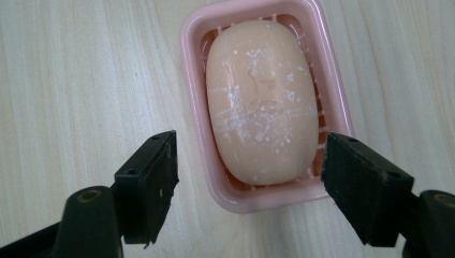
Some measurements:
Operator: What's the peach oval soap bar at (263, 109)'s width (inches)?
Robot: 2.2 in
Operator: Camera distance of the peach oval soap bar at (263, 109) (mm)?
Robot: Somewhere near 119 mm.
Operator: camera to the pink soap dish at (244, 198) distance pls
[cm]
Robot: 12.9 cm or so.
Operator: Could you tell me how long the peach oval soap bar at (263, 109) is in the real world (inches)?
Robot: 3.4 in.
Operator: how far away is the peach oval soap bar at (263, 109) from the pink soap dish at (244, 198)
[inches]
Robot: 2.0 in
